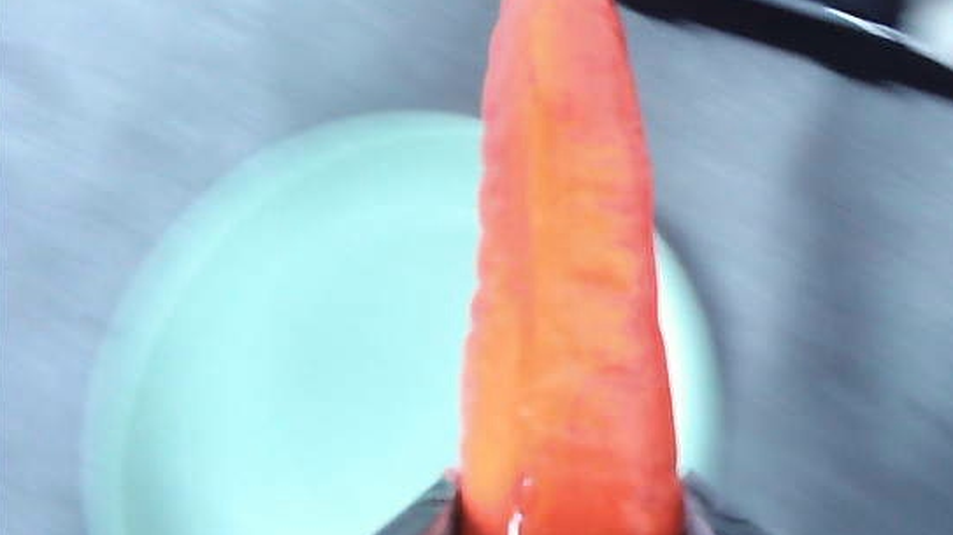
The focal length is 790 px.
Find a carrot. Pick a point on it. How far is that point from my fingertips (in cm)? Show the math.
Where the fingertips would meet: pixel (569, 495), depth ≈ 13.4 cm
Carrot: pixel (569, 490), depth ≈ 11.5 cm
Ahead = object depth - fingertip depth = 11.5 - 13.4 = -1.9 cm
Right of the fingertips ≈ 0.0 cm
Down from the fingertips ≈ -0.4 cm
Straight-line distance = √(ahead² + right² + down²) = √((-1.9)² + 0.0² + (-0.4)²) = 1.9 cm
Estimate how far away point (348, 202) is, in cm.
30.7
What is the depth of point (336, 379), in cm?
28.3
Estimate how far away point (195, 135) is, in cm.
33.4
